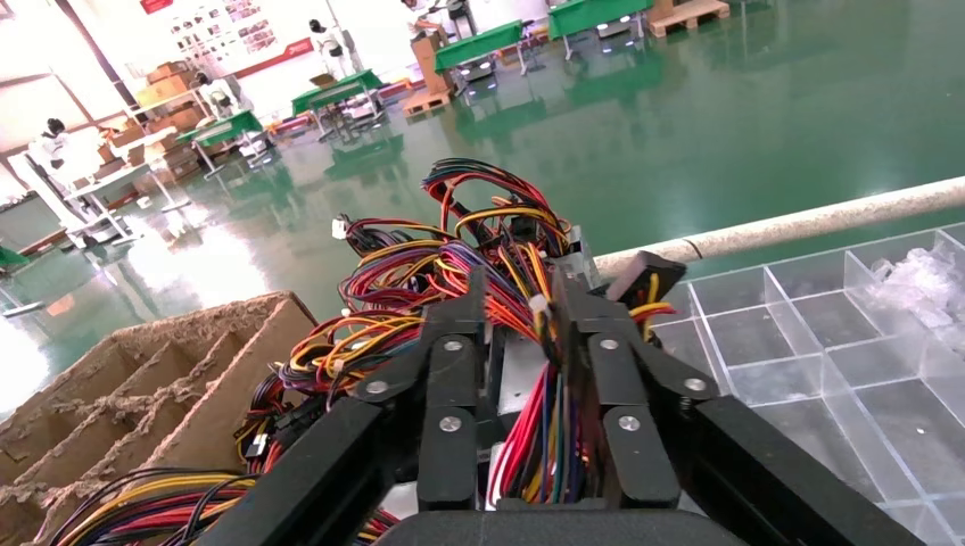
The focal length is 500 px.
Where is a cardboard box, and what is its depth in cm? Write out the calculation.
Position in the image: (175, 84)
Opposite edges: (137, 100), (193, 78)
Apparent size = √((193 − 137)² + (100 − 78)²) = 60 px
Physical size ≈ 75.4 cm
Distance from the camera = focal length × physical size / apparent size = 500 × 75.4 / 60 = 628.3 cm
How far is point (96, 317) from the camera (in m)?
3.66
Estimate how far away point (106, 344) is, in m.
0.56
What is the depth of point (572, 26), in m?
5.87
